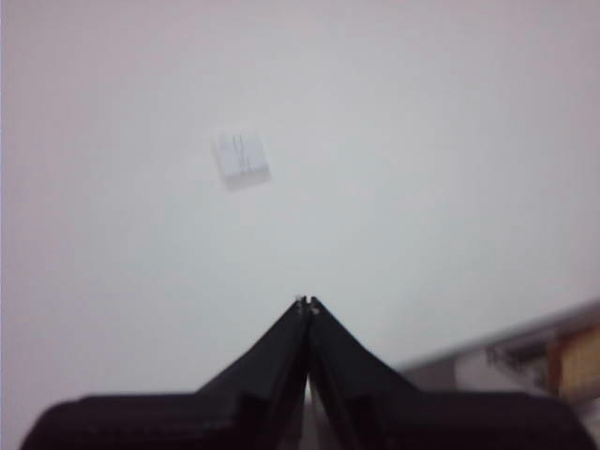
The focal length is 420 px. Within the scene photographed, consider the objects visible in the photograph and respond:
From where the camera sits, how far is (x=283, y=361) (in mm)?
91

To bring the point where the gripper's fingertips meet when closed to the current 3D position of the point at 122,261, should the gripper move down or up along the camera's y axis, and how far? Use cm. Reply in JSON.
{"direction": "down", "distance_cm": 3.7}

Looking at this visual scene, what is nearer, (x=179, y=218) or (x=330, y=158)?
(x=179, y=218)

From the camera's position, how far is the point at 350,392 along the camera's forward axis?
0.078 m

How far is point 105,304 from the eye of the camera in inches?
30.20

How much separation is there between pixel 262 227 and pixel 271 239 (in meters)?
0.030

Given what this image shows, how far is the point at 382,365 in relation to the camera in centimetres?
9.0

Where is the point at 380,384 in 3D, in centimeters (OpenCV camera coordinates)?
(1.4, 3.0, 8.1)

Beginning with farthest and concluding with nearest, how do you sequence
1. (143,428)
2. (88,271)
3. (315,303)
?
(88,271) > (315,303) > (143,428)

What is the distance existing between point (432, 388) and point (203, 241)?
1.694 feet

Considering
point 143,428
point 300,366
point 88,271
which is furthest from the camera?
point 88,271

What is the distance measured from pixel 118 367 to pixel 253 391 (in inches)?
32.03

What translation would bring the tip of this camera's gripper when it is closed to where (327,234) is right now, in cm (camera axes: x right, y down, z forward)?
(4.1, -0.8, 71.7)

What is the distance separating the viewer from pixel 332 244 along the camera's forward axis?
0.853m

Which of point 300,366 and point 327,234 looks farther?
point 327,234

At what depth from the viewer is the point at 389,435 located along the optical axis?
5.1 centimetres

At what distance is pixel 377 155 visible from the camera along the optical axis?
0.852m

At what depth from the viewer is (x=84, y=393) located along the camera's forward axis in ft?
2.539

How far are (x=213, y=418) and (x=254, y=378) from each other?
0.031 meters

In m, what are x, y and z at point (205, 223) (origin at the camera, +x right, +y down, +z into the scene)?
(-0.190, -0.004, 0.797)

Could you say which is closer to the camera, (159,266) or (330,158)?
(159,266)

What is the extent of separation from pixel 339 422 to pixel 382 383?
1.1 cm

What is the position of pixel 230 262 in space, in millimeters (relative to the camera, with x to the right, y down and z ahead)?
(-147, 72, 815)

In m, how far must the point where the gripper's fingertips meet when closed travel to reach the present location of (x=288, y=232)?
0.702

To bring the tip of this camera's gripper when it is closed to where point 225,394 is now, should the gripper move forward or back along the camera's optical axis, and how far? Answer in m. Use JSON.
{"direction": "back", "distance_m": 0.075}

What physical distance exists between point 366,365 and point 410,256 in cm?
82.0

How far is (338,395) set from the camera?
0.256 feet
